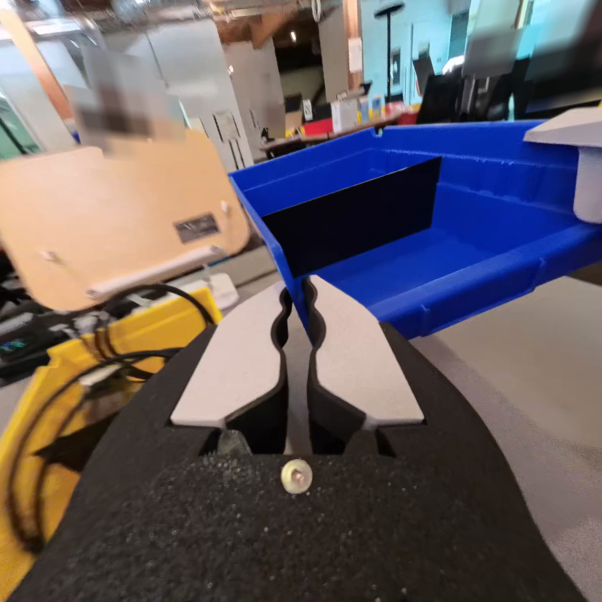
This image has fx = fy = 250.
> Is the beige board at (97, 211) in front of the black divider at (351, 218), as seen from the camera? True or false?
false
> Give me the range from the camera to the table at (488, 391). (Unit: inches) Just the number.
10.9
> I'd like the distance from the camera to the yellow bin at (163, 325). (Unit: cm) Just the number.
37.7
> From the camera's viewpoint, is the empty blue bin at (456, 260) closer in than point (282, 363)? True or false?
false
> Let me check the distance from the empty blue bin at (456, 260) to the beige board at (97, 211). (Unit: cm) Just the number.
50.7
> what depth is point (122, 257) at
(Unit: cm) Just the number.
41.0
